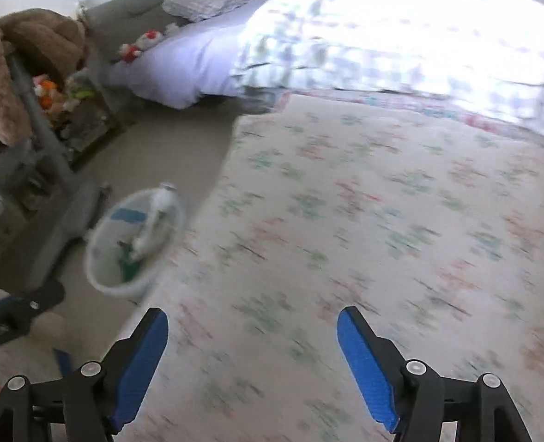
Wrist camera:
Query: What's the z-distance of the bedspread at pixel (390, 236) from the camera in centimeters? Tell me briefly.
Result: 25.8 cm from the camera.
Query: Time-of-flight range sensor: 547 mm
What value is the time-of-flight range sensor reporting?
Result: 547 mm
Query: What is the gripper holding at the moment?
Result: Nothing
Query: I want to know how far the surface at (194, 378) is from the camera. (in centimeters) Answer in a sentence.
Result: The surface at (194, 378) sits about 21.8 cm away.
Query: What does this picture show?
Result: A robot gripper's two blue-grey fingers point over a pale flower-patterned cloth, with a round whitish container holding some items to the left and more fabric in the background.
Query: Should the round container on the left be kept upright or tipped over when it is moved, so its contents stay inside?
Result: Upright
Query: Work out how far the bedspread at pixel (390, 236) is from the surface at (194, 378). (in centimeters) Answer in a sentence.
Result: They're about 22.6 cm apart.
